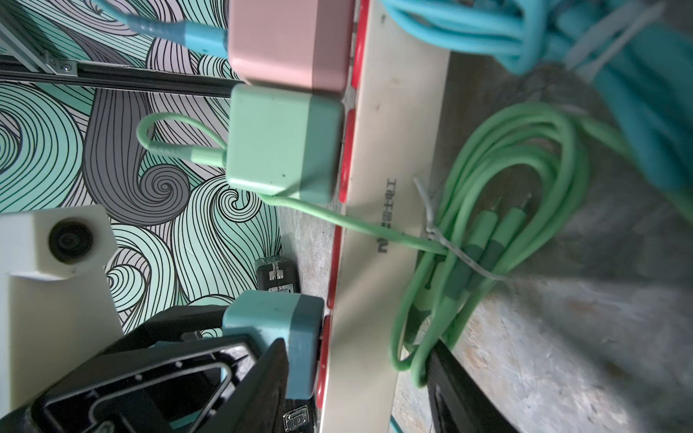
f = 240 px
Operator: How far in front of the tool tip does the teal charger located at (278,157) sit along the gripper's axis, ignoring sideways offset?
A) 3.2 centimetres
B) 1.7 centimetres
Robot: A)
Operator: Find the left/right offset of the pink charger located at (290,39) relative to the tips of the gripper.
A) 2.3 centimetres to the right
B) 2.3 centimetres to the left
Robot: B)
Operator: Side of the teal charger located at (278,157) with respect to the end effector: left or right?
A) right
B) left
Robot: B)
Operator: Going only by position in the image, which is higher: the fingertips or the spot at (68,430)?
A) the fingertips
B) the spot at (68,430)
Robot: A)
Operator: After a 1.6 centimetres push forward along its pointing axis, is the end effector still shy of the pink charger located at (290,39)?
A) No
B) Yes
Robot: B)
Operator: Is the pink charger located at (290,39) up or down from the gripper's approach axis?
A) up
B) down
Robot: A)
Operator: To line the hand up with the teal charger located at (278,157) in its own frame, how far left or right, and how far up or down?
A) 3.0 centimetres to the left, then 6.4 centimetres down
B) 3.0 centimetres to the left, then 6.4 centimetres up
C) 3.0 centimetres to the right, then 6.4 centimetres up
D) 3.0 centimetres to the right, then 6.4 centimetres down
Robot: B)
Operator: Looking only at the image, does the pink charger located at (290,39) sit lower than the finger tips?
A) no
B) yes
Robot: A)
